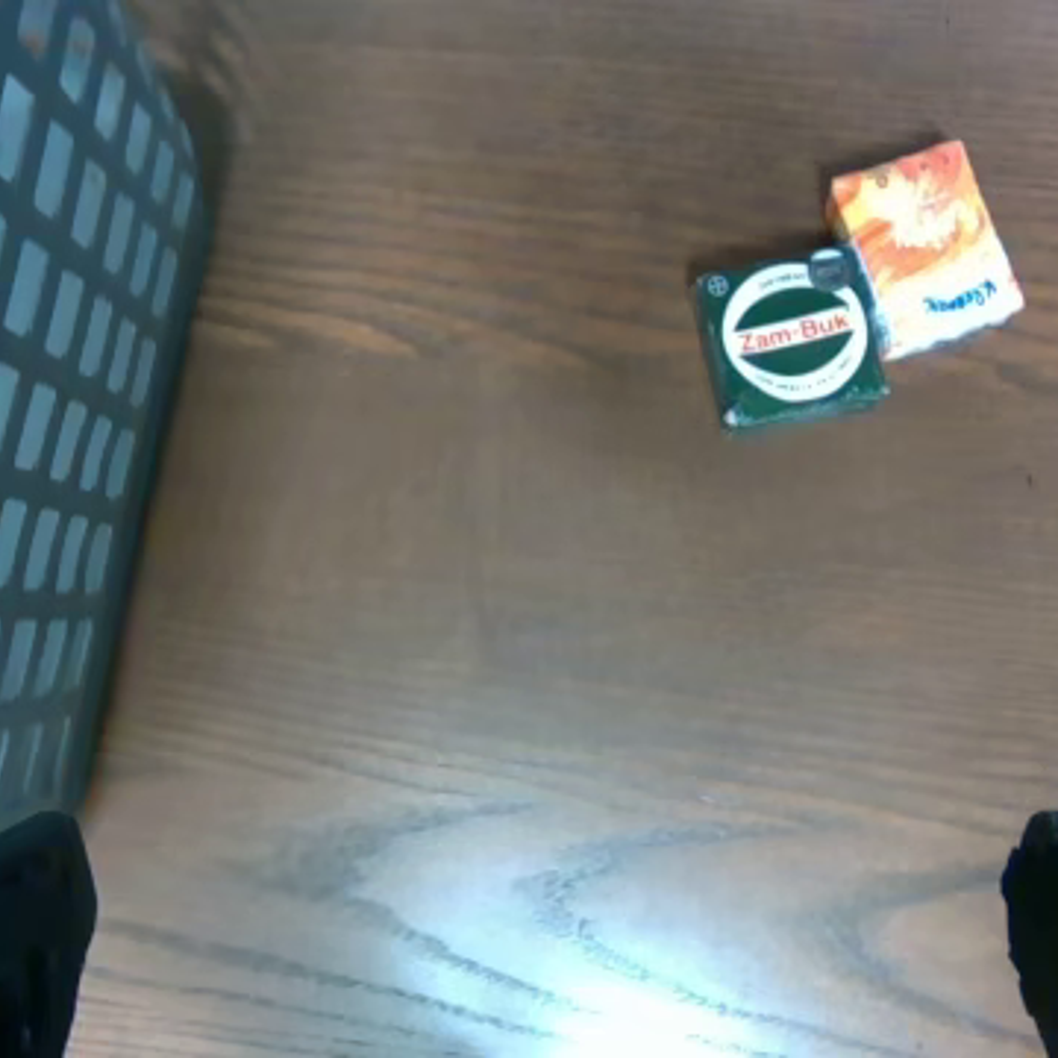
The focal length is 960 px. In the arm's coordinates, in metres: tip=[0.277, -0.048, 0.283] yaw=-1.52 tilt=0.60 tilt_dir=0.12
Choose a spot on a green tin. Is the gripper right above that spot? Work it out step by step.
Green tin: at (789, 321)
Going straight down, the gripper lands at: (569, 721)
Offset right in the picture ≈ 0.085 m
Offset up in the picture ≈ 0.158 m
Picture right, in the arm's axes = (cos(yaw), sin(yaw)) = (cos(-1.52), sin(-1.52)) = (0.051, -0.999)
Picture up, in the arm's axes = (-sin(yaw), cos(yaw)) = (0.999, 0.051)
Move = offset right * picture right + offset up * picture up = 0.085 * (0.051, -0.999) + 0.158 * (0.999, 0.051) = (0.162, -0.077) m
Target = tip + move = (0.277, -0.048) + (0.162, -0.077) = (0.439, -0.125) m
Length of the move = sqrt(0.162^2 + (-0.077)^2) = 0.179 m
Lined up (within 0.02 m)? 0.179 >= 0.02, so no
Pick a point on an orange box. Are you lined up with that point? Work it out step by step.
Orange box: at (906, 210)
Going straight down, the gripper lands at: (569, 721)
Offset right in the picture ≈ 0.131 m
Offset up in the picture ≈ 0.202 m
Picture right, in the arm's axes = (cos(yaw), sin(yaw)) = (cos(-1.52), sin(-1.52)) = (0.051, -0.999)
Picture up, in the arm's axes = (-sin(yaw), cos(yaw)) = (0.999, 0.051)
Move = offset right * picture right + offset up * picture up = 0.131 * (0.051, -0.999) + 0.202 * (0.999, 0.051) = (0.208, -0.121) m
Target = tip + move = (0.277, -0.048) + (0.208, -0.121) = (0.485, -0.169) m
Length of the move = sqrt(0.208^2 + (-0.121)^2) = 0.241 m
Lined up (within 0.02 m)? 0.241 >= 0.02, so no
